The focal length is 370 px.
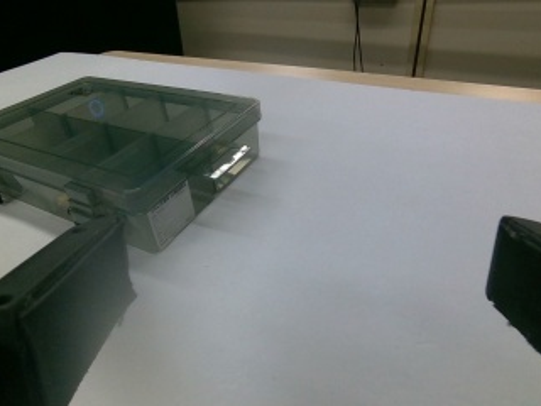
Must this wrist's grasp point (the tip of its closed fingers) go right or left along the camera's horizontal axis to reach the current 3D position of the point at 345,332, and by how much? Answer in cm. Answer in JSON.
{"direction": "right", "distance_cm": 2.4}

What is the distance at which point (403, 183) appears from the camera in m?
0.253

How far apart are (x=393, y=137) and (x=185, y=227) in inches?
7.36

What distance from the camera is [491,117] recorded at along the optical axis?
0.324 meters

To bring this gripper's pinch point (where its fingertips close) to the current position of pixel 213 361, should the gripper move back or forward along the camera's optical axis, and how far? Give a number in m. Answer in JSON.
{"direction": "forward", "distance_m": 0.047}

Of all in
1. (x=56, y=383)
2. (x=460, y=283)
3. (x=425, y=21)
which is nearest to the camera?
(x=56, y=383)

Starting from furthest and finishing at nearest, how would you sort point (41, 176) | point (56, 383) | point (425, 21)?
point (425, 21)
point (41, 176)
point (56, 383)

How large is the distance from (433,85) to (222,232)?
1.188ft

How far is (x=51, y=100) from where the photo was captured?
311mm

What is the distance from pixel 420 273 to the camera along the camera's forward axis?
18.8 centimetres

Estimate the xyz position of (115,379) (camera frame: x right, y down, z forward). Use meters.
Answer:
(-0.066, 0.075, 0.156)

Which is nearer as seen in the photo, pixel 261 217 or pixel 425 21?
pixel 261 217

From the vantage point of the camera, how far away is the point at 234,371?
0.155 m

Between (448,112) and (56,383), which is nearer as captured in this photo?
(56,383)

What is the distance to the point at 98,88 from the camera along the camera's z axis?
343mm

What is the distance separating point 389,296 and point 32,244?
8.45 inches

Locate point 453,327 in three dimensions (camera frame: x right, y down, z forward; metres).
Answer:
(0.082, 0.055, 0.162)

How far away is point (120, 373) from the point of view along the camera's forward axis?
0.518ft

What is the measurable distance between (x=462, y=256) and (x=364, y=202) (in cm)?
6.8

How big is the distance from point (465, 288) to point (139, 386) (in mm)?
156

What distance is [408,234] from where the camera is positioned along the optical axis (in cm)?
21.2

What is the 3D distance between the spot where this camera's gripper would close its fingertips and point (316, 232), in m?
0.109

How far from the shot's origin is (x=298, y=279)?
19.1 centimetres

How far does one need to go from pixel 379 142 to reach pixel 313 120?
70 mm

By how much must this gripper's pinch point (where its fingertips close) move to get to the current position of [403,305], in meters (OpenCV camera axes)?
(0.053, 0.042, 0.061)

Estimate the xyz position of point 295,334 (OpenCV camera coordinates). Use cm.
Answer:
(1.1, 5.9, 16.6)

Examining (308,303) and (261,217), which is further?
(261,217)
